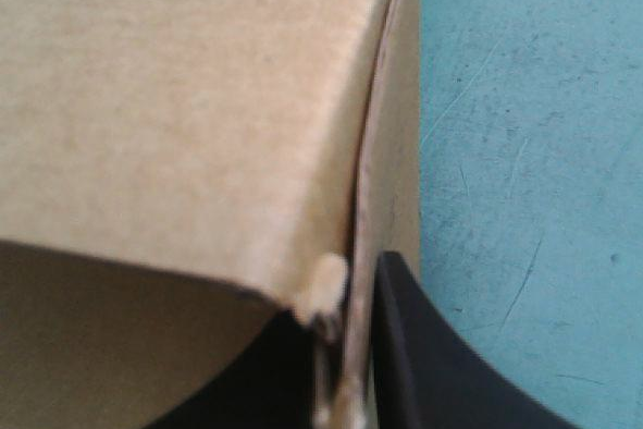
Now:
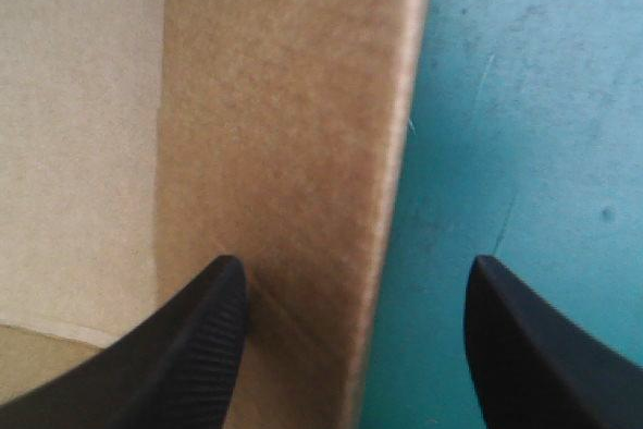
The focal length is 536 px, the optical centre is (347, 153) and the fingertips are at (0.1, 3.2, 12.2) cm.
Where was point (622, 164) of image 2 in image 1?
[624, 222]
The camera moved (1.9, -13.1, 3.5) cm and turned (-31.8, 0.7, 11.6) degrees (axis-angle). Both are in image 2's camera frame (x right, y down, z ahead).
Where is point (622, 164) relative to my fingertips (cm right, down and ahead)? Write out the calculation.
In image 1: (624, 222)
Lens distortion: small
Without the rotation = (624, 222) rotated by (31.8, -0.7, -11.6) degrees = (625, -156)
Disparity in y = -156 - 164 = -320 px
Pixels from centre = -156 - 153 = -309 px
Depth = (focal length * move down - pixels from centre * move ahead) / disparity = (536 * (-13.1) - (-309) * 3.5) / (-320) = (-7021.6 - (-1081.5)) / (-320) = -5940.1 / (-320) = 18.6 cm
Right of the camera = (x - centre x) * depth / focal length = (622 - 347) * 18.6 / 536 = 9.5 cm
Down from the camera = (y - centre y) * depth / focal length = (164 - 153) * 18.6 / 536 = 0.4 cm
From the fingertips = (right, down, depth) - fingertips = (9.5, 0.4, 18.6) - (0.1, 3.2, 12.2) = (9.4, -2.8, 6.4) cm
Between the fingers? no
